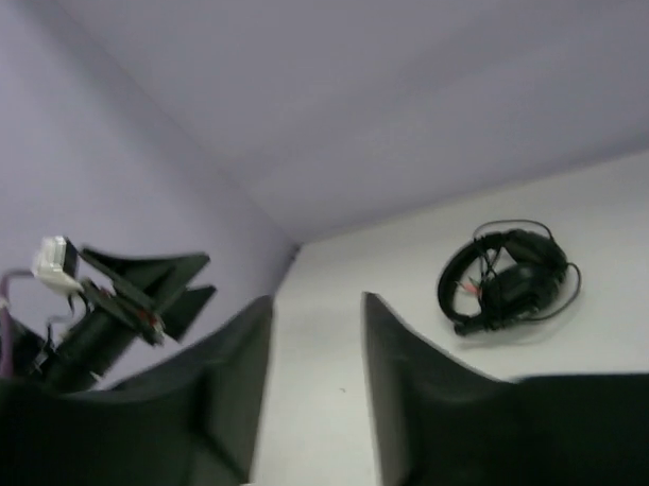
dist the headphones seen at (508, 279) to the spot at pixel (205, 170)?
75.9 centimetres.
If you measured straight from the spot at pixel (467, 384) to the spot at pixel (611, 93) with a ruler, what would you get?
68.3 centimetres.
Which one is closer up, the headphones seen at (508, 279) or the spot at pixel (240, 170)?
The headphones seen at (508, 279).
